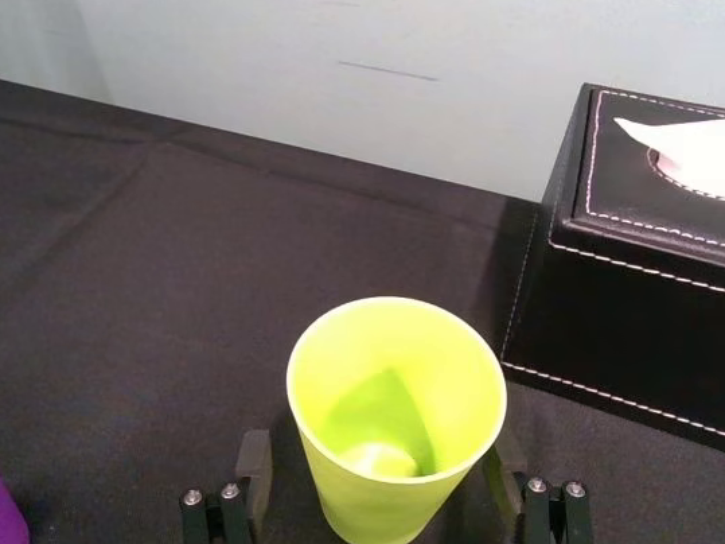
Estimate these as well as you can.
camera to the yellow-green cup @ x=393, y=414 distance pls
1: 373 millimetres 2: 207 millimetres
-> 2
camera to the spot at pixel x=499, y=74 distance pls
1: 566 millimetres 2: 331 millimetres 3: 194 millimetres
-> 1
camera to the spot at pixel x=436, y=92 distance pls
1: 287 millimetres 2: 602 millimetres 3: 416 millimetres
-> 2
